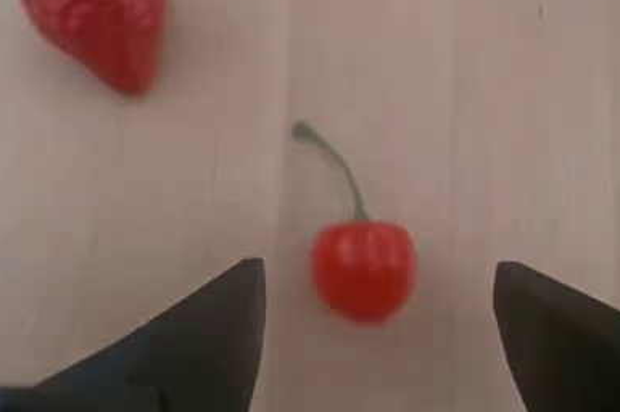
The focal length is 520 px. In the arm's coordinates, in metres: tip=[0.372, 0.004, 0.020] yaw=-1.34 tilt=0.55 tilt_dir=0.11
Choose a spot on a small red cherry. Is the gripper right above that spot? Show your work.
Small red cherry: at (364, 267)
Going straight down, the gripper lands at: (371, 298)
Error right in the picture ≈ -0.001 m
Error up in the picture ≈ 0.008 m
Picture right, in the arm's axes = (cos(yaw), sin(yaw)) = (cos(-1.34), sin(-1.34)) = (0.229, -0.973)
Picture up, in the arm's axes = (-sin(yaw), cos(yaw)) = (0.973, 0.229)
Move = error right × picture right + error up × picture up = -0.001 × (0.229, -0.973) + 0.008 × (0.973, 0.229) = (0.008, 0.003) m
Goal = tip + move = (0.372, 0.004) + (0.008, 0.003) = (0.380, 0.007) m
Distance to move = √(0.008² + 0.003²) = 0.009 m
Lined up (within 0.02 m)? 0.009 < 0.02, so yes
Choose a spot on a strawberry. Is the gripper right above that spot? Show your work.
Strawberry: at (103, 12)
Going straight down, the gripper lands at: (371, 298)
Error right in the picture ≈ -0.061 m
Error up in the picture ≈ 0.064 m
Picture right, in the arm's axes = (cos(yaw), sin(yaw)) = (cos(-1.34), sin(-1.34)) = (0.229, -0.973)
Picture up, in the arm's axes = (-sin(yaw), cos(yaw)) = (0.973, 0.229)
Move = error right × picture right + error up × picture up = -0.061 × (0.229, -0.973) + 0.064 × (0.973, 0.229) = (0.048, 0.074) m
Goal = tip + move = (0.372, 0.004) + (0.048, 0.074) = (0.420, 0.078) m
Distance to move = √(0.048² + 0.074²) = 0.088 m
Lined up (within 0.02 m)? 0.088 ≥ 0.02, so no
